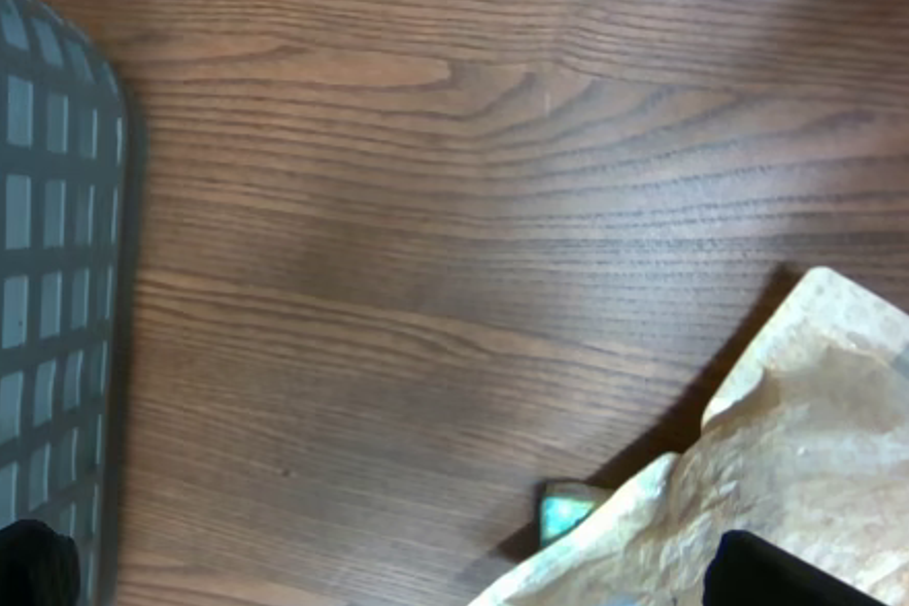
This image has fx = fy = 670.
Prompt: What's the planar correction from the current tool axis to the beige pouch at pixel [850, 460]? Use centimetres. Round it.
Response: It's 17 cm right and 8 cm down in the gripper's frame.

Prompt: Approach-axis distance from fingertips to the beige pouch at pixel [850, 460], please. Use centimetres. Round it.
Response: Around 12 cm forward.

